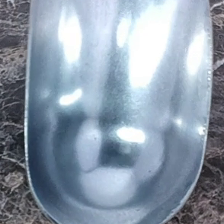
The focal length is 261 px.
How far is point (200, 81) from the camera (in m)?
0.116
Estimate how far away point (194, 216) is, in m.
0.108
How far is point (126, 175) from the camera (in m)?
0.106
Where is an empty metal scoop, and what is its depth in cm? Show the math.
Location: (119, 97)
Endpoints: (24, 142), (206, 142)
Span in the image = 206 - 24 = 182 px
Physical span ≈ 8.1 cm
Distance = focal length * physical span / span in the image = 261 * 8.1 / 182 = 11.6 cm
